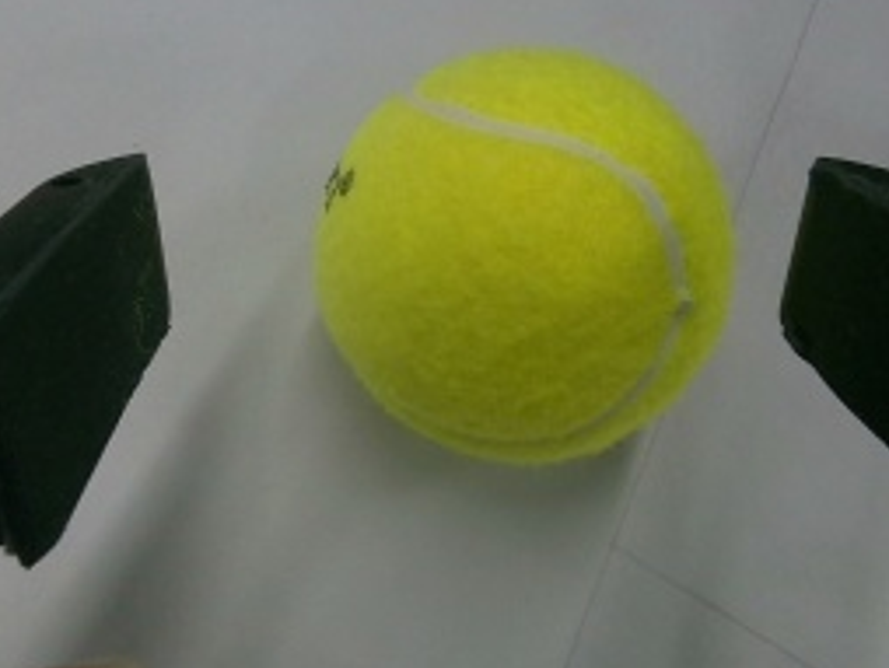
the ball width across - 6.0 centimeters
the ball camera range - 9.4 centimeters
